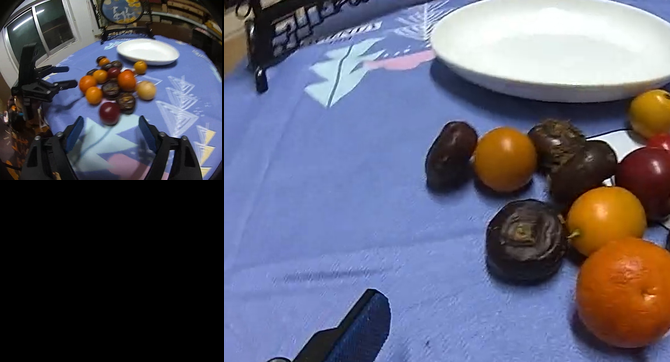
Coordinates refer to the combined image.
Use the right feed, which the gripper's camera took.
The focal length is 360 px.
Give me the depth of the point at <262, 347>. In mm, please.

About 161 mm

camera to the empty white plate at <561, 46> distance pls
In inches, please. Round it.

About 14 in

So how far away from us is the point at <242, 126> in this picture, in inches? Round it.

About 14 in

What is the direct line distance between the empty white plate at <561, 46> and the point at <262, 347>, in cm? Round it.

About 37 cm

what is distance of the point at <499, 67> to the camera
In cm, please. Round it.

About 32 cm

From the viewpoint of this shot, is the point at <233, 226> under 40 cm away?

Yes

